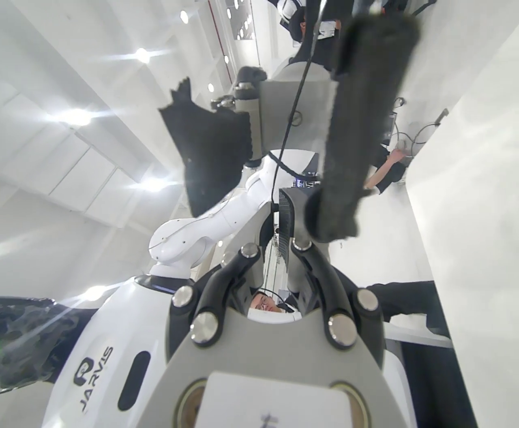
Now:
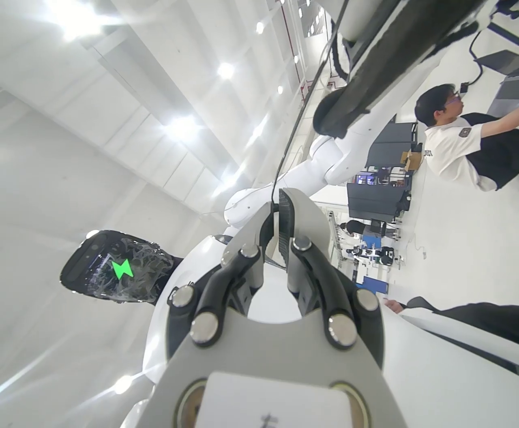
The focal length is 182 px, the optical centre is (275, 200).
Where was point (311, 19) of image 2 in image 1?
[240, 23]
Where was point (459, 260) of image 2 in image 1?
[361, 246]
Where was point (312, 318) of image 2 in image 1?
on the gripper
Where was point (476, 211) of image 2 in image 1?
[370, 209]
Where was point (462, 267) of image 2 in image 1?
[363, 252]
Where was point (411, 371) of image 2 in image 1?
hidden
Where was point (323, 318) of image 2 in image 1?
on the gripper
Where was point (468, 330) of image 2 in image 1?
hidden
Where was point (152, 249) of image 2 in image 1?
[42, 309]
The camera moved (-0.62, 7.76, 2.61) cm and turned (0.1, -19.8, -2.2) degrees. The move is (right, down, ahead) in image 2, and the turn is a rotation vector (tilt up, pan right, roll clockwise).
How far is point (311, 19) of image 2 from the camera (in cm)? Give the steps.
Same point in image 1: (240, 23)
Lens distortion: small
With the camera's turn undone = (240, 23) rotated by (-0.1, 19.8, 2.2) degrees = (310, 24)
Parallax in y = 24 - 19 = 5 px, too small to triangulate
Depth ≈ 483.2 cm
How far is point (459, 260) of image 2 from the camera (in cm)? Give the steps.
Same point in image 1: (361, 246)
Lens distortion: small
With the camera's turn undone = (361, 246) rotated by (-0.1, 19.8, 2.2) degrees = (455, 265)
Parallax in y = 265 - 260 = 5 px, too small to triangulate
Depth ≈ 189.2 cm
